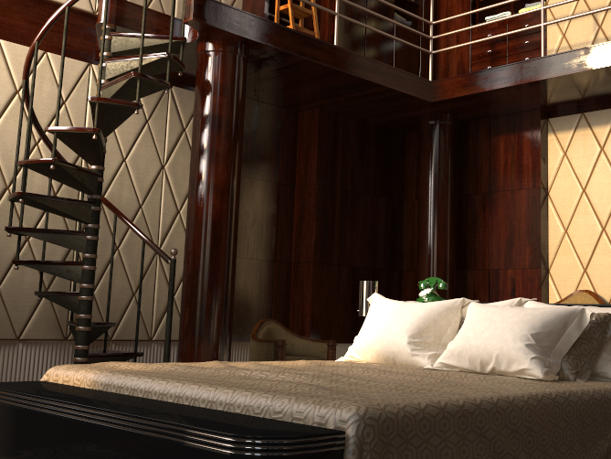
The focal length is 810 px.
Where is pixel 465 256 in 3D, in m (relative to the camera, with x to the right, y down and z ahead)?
(1.28, 0.22, 6.47)

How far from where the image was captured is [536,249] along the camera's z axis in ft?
19.7

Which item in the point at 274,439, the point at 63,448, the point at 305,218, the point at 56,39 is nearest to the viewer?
the point at 274,439

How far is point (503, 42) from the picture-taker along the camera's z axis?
658cm

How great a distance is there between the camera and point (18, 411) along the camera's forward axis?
2.35 metres

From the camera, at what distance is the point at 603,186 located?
5751 millimetres

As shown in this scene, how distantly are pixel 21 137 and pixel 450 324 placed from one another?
303 centimetres

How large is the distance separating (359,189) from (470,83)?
4.39 feet

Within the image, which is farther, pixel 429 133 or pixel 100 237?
pixel 429 133

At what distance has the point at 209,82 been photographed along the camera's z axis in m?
4.86

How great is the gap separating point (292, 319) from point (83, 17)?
105 inches

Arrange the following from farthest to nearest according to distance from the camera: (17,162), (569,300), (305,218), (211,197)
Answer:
1. (305,218)
2. (569,300)
3. (211,197)
4. (17,162)

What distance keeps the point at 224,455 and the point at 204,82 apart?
3.50m

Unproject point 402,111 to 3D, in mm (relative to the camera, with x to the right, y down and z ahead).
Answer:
(767, -936, 6347)

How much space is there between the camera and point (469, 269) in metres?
6.43

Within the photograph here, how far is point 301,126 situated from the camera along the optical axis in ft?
21.3

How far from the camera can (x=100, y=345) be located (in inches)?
208

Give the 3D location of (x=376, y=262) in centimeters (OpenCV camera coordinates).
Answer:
(59, 28, 672)

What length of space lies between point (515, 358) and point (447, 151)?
3.76 meters

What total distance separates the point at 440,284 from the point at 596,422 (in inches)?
66.4

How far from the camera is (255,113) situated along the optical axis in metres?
6.21

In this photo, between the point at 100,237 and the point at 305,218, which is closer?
the point at 100,237
